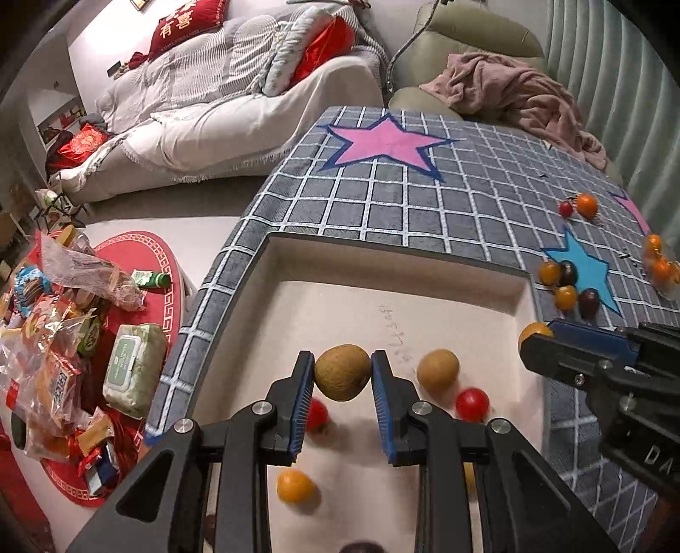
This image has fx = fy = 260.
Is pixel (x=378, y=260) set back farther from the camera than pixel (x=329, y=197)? No.
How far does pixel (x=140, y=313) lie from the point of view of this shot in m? 0.421
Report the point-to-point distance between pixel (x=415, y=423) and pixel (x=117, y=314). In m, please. 0.604
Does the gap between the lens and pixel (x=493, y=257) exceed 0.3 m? No.
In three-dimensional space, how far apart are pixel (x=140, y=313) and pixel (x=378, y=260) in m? 0.504
